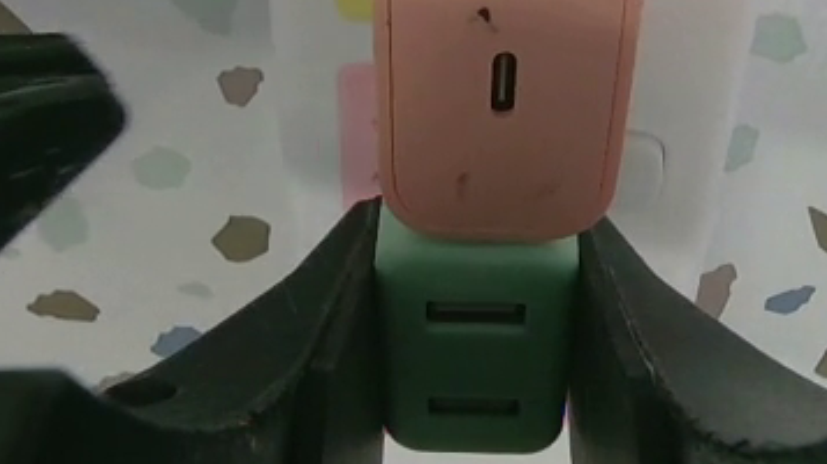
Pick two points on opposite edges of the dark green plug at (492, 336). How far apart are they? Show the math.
Physical size ≈ 1.9 cm
Edges: (381, 326), (568, 343)
Size in the image = √((568 - 381)² + (343 - 326)²) = 188 px
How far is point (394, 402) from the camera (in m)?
0.072
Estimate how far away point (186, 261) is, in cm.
21.9
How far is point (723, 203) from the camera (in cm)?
19.5
